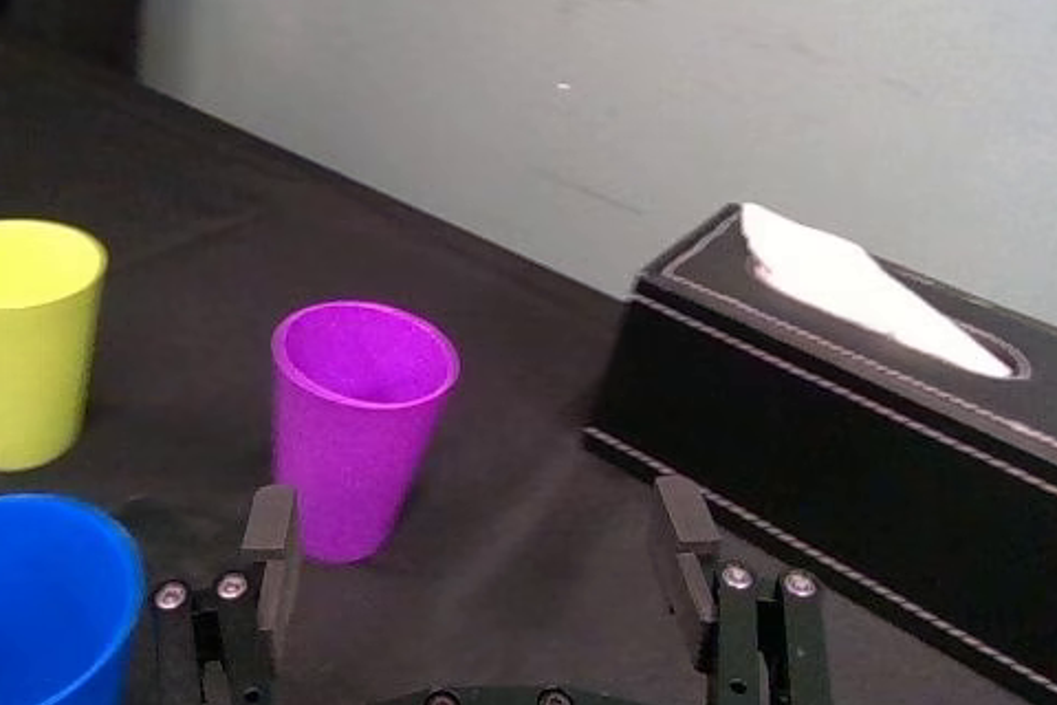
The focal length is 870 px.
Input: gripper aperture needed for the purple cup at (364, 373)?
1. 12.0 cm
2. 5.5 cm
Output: 2.
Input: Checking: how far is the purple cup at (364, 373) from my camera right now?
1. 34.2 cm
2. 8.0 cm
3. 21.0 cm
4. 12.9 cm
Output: 1.
